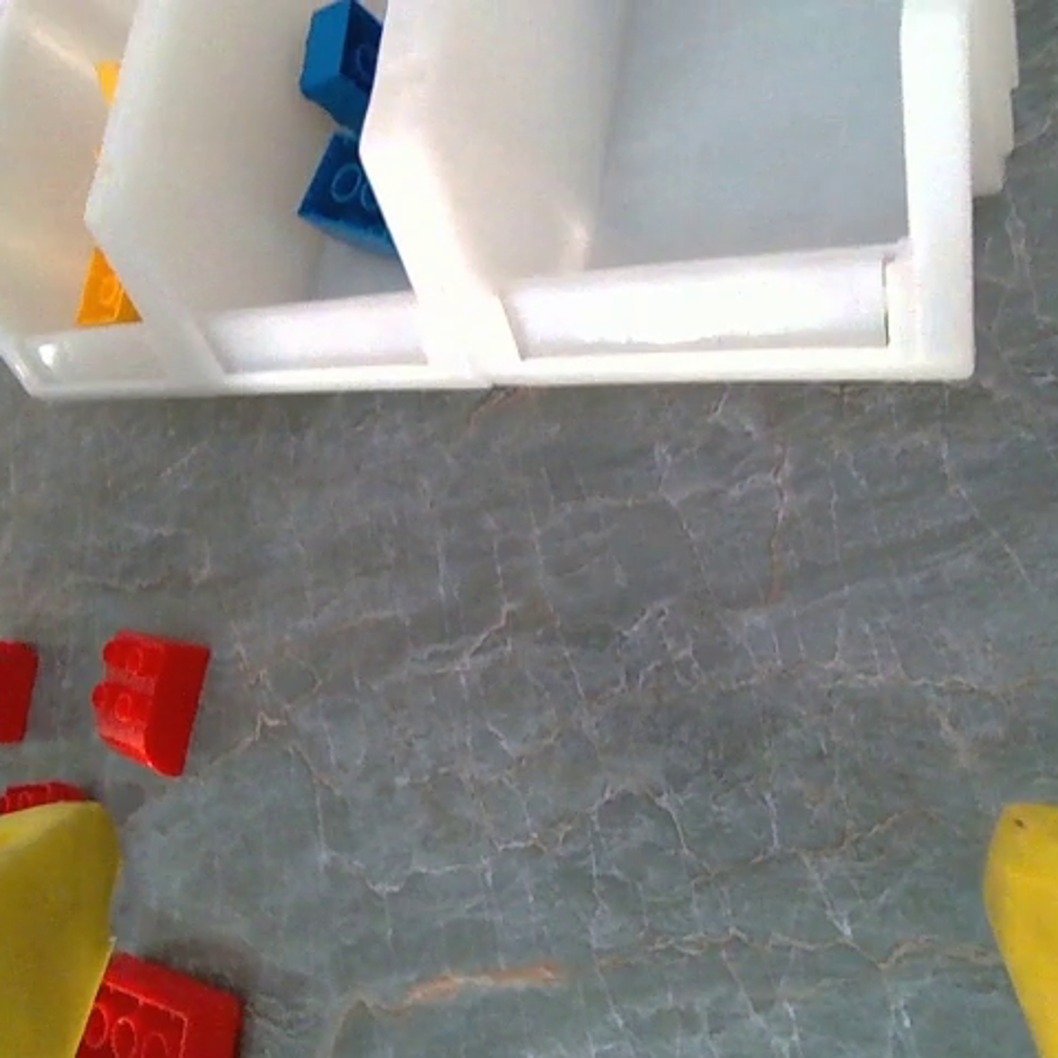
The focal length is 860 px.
Where would you grab the red lego at (148, 695), its left or right side, to pull it out toward the nearest side edge of the image?
left
Which thirds line could the blue lego at (344, 38) reach without crossing the centre of the frame: right or left?
left
Suppose each object is pasted where the other one was. Is the red lego at (148, 695) now to the left or right of the blue lego at (344, 38)?
right
